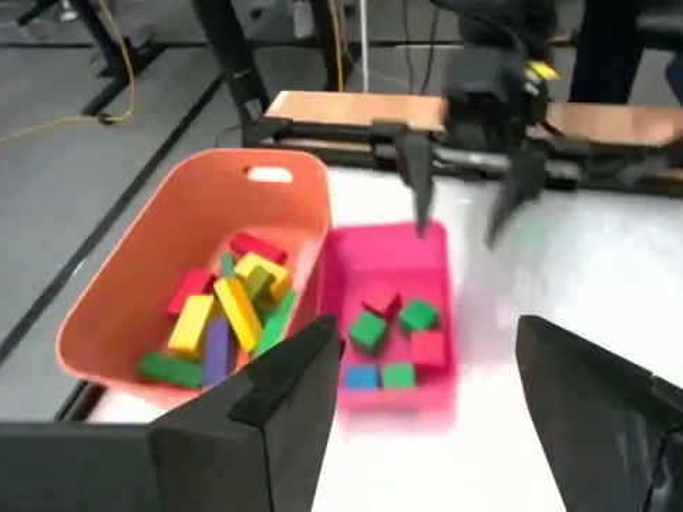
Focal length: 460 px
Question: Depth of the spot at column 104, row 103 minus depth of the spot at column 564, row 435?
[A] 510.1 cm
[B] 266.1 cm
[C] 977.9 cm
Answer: B

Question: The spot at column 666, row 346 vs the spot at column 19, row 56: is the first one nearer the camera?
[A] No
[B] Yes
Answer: B

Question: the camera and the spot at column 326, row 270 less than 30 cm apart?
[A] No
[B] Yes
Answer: A

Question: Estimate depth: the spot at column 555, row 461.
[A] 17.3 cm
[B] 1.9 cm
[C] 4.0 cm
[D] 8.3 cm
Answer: D

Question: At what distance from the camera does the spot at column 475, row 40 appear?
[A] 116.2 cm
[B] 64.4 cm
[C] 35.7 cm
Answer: C

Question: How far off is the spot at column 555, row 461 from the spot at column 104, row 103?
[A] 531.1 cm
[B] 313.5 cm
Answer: B

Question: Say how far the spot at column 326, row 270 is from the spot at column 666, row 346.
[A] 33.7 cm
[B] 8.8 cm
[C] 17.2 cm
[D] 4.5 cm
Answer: A

